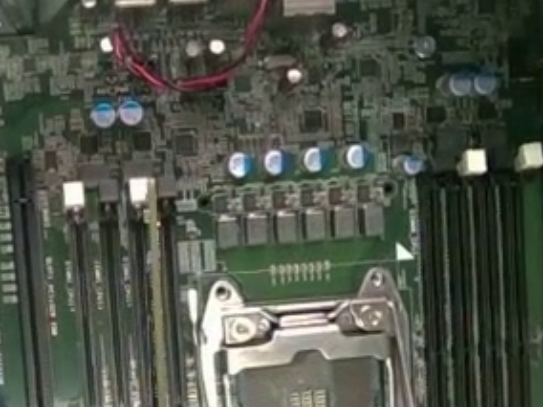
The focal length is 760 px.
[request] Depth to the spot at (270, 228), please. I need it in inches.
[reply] 10.7 in
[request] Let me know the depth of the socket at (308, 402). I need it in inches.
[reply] 10.9 in
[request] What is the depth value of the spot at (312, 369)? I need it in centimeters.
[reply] 27.6 cm
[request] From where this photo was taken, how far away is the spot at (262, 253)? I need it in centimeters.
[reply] 27.3 cm
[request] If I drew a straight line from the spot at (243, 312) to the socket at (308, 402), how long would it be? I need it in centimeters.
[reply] 4.1 cm
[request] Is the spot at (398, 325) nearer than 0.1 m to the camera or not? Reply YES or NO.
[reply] NO
